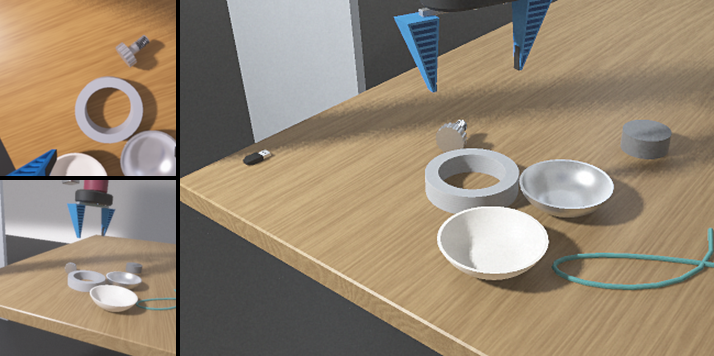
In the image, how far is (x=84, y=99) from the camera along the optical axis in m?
0.245

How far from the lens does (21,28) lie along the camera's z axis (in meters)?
0.264

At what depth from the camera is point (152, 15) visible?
236mm

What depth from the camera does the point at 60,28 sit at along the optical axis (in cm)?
25.7

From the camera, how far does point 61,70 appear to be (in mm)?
267

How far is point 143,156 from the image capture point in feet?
0.886

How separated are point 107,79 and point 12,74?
157mm

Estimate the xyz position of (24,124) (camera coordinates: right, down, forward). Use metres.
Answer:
(-0.106, 0.063, 0.289)

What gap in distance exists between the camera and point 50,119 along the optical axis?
283 mm

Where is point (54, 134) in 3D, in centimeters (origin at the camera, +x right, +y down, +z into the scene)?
(-5.7, 8.0, 28.6)

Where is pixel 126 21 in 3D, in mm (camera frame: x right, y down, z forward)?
(62, -106, 243)

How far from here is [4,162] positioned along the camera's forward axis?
3.902ft

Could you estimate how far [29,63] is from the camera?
0.271 meters
